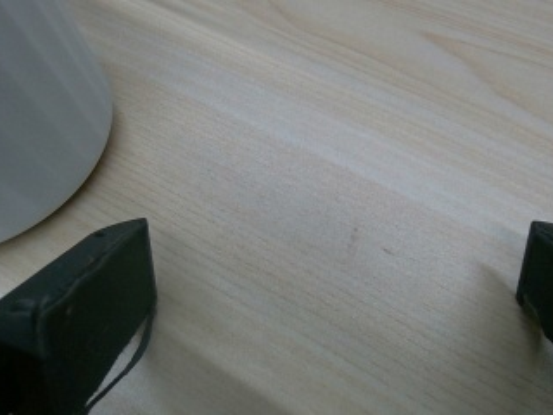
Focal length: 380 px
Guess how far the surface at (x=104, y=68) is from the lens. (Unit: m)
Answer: I'd say 0.142 meters.
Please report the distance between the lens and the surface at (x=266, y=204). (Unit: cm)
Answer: That's 11.2 centimeters.
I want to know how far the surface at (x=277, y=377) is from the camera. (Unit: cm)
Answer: The camera is 9.1 centimeters from the surface at (x=277, y=377).
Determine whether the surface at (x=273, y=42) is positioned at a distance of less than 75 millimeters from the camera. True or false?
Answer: False
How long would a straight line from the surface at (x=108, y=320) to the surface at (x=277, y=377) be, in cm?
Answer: Looks like 4.3 centimeters.
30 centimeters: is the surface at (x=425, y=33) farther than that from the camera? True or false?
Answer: False
